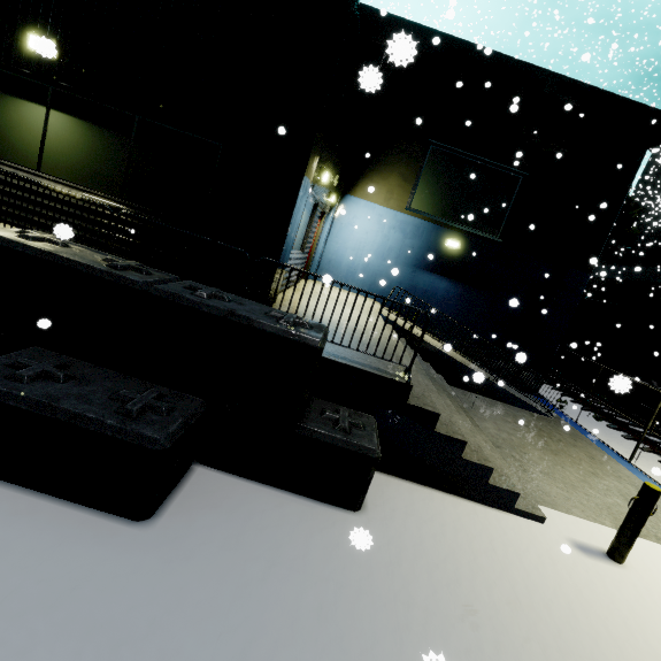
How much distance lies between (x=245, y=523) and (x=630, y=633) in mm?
4137

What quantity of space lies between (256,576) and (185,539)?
27.5 inches

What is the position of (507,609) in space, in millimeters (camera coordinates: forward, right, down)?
(3604, 1739, 2723)

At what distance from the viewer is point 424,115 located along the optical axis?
1327cm

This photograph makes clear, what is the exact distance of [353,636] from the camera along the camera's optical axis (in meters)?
2.93

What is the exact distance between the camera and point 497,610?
11.7 ft

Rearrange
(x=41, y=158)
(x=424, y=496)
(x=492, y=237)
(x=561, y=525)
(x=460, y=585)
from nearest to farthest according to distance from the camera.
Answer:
(x=460, y=585) < (x=424, y=496) < (x=561, y=525) < (x=41, y=158) < (x=492, y=237)

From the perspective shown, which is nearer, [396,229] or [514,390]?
[514,390]

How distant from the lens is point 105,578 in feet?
9.11

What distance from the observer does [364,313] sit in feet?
33.5

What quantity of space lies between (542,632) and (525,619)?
0.50 feet

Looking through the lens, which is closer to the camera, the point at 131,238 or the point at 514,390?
the point at 131,238

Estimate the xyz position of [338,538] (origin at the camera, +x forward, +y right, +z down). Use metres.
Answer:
(3.84, 0.09, 2.14)

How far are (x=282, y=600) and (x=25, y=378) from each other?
9.59 feet

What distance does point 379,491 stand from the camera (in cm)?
483

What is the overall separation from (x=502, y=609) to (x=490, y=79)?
14.8 meters

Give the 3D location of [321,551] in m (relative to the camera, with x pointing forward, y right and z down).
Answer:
(3.63, -0.08, 2.13)

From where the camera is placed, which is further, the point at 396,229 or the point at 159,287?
the point at 396,229

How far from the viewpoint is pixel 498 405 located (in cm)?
1119

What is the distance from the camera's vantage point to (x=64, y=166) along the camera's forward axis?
649 centimetres

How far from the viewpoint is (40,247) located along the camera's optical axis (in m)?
4.00

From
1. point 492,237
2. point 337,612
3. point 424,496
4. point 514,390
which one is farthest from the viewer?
point 492,237

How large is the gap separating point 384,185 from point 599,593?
42.5 feet
